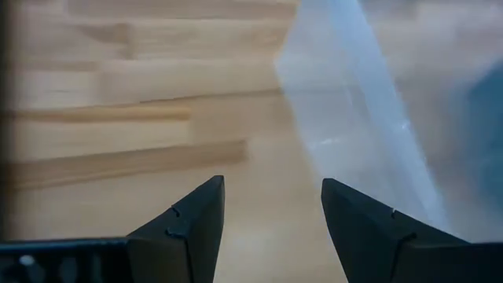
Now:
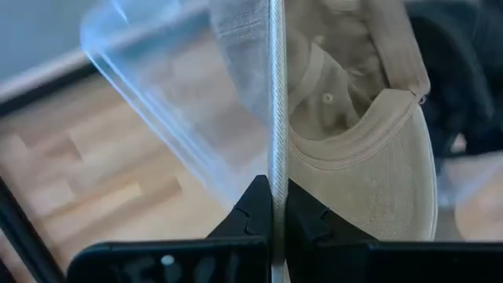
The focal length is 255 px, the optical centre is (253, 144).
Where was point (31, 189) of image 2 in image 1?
[27, 58]
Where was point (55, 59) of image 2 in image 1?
out of view
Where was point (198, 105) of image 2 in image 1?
[305, 54]
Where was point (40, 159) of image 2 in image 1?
[63, 26]
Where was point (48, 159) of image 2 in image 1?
[75, 30]
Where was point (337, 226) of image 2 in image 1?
on the gripper
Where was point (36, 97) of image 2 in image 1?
out of view
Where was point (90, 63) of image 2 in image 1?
out of view
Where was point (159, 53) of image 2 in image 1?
out of view
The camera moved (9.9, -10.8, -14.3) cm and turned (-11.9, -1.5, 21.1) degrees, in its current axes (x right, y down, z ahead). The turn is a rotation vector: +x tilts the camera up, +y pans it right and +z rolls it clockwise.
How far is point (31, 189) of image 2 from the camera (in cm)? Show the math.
Same point in image 1: (27, 58)
Lens distortion: small
Corrected for the turn = (27, 58) rotated by (11.9, 1.5, -21.1) degrees = (0, 91)
Parallax in y = 91 - 189 = -98 px
Pixels from centre = 91 - 144 = -53 px
Depth = (focal length × move down - pixels from centre × move ahead) / parallax = (255 × (-10.8) - (-53) × (-14.3)) / (-98) = (-2754 - 757.9) / (-98) = -3511.9 / (-98) = 35.8 cm
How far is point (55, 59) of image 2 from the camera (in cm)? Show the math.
Same point in image 1: out of view, so can't triangulate
Estimated depth ≈ 36.1 cm
